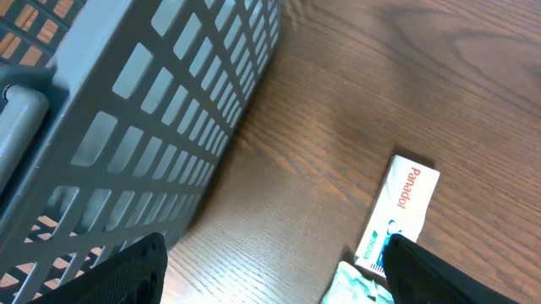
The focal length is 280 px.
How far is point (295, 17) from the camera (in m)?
0.391
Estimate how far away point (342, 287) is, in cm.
28.9
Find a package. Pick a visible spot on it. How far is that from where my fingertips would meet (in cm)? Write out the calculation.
Where the fingertips would meet: at (269, 249), depth ≈ 9.5 cm
Package: at (397, 218), depth ≈ 29.5 cm
Ahead = object depth - fingertip depth = 29.5 - 9.5 = 20.0 cm
Right of the fingertips ≈ 13.6 cm
Down from the fingertips ≈ 3.7 cm
Distance = √(ahead² + right² + down²) = √(20.0² + 13.6² + 3.7²) = 24.5 cm
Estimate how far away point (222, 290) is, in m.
0.326
